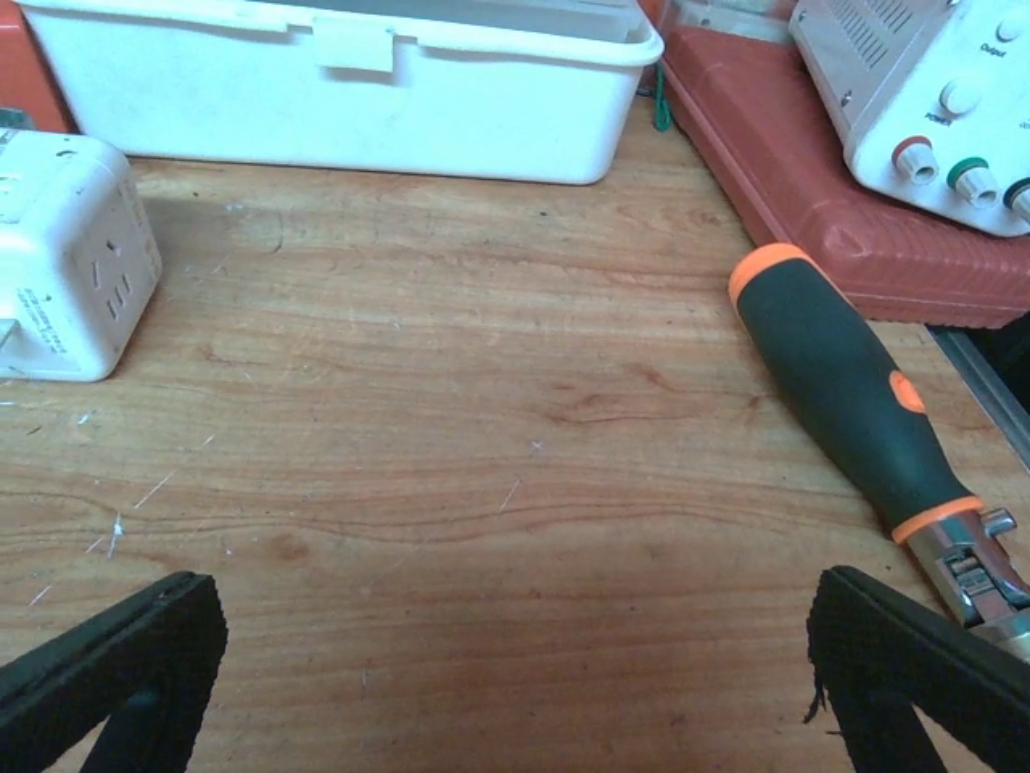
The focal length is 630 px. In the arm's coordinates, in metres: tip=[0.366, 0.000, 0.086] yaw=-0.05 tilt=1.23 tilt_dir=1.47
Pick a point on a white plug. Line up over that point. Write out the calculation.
White plug: at (81, 261)
Going straight down, the gripper lands at: (469, 732)
Gap right in the image ≈ -0.121 m
Gap up in the image ≈ 0.102 m
Image right, in the arm's axes = (cos(yaw), sin(yaw)) = (cos(-0.05), sin(-0.05)) = (0.999, -0.050)
Image up, in the arm's axes = (-sin(yaw), cos(yaw)) = (0.050, 0.999)
Move = gap right × image right + gap up × image up = -0.121 × (0.999, -0.050) + 0.102 × (0.050, 0.999) = (-0.116, 0.108) m
New position = tip + move = (0.366, 0.000) + (-0.116, 0.108) = (0.250, 0.108) m
Distance to move = √((-0.116)² + 0.108²) = 0.158 m
Already lined up (within 0.02 m)? 0.158 ≥ 0.02, so no
